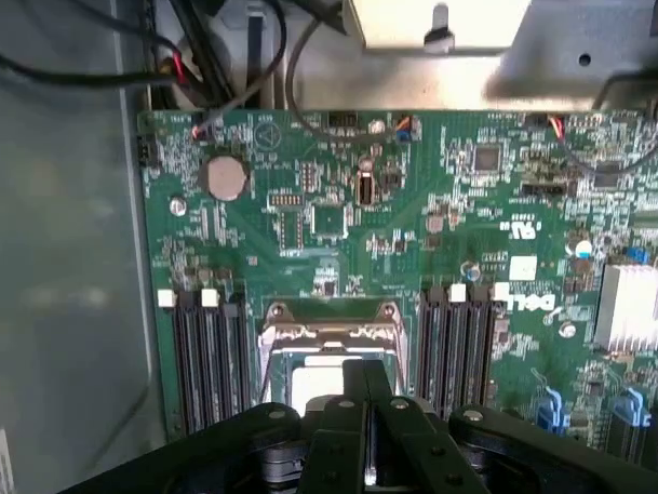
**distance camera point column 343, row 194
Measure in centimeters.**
20.2

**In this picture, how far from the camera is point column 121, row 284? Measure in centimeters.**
18.7

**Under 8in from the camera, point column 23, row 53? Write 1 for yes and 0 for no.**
1

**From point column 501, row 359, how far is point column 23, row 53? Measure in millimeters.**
235

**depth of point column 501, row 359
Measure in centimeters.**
22.1

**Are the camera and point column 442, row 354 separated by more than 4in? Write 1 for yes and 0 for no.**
1

